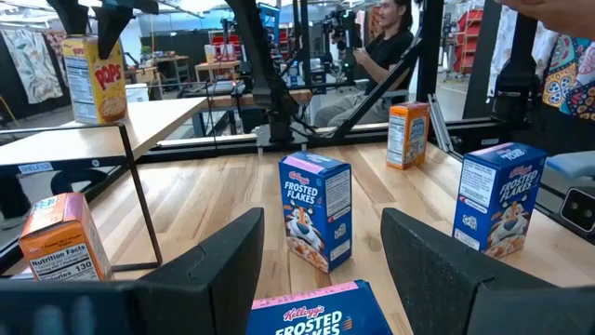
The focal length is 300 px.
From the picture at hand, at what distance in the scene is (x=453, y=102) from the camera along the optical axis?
3983 millimetres

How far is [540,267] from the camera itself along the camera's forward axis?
0.326 meters

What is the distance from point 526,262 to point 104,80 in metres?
0.628

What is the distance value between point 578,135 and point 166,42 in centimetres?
435.7

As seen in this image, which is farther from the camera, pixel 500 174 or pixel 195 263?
pixel 500 174

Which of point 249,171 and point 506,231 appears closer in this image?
point 506,231

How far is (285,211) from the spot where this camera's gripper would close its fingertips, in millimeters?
256

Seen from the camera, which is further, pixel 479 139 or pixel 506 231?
pixel 479 139

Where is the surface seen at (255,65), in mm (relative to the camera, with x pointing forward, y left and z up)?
(662, 98, 230)

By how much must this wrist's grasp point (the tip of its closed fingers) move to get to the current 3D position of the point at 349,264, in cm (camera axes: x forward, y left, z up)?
(24.4, -4.8, -9.2)

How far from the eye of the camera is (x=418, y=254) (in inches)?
3.11

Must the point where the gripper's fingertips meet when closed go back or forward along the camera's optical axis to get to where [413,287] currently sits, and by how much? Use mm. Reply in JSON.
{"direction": "back", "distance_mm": 27}

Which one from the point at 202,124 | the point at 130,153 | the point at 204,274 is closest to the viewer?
the point at 204,274

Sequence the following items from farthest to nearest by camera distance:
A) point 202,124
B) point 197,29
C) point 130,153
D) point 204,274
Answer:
1. point 197,29
2. point 202,124
3. point 130,153
4. point 204,274

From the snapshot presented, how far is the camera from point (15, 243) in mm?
411

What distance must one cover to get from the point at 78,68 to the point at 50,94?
5043 mm

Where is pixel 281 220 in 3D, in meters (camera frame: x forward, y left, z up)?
(0.455, 0.028, -0.075)

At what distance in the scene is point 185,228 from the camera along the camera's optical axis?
0.450 meters

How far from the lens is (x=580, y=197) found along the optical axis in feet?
1.200

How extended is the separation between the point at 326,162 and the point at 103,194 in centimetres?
48.8

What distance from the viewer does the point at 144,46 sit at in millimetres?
3872

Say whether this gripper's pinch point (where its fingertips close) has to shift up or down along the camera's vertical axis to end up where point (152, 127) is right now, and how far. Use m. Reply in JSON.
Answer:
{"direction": "up", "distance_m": 0.079}

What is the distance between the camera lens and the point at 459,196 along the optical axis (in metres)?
0.341

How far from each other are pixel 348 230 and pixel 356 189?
20.1 cm

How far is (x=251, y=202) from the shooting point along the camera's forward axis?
0.516m

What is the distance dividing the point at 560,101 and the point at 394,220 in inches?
118.58

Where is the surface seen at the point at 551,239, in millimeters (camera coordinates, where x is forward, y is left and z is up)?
(367, -310, -86)
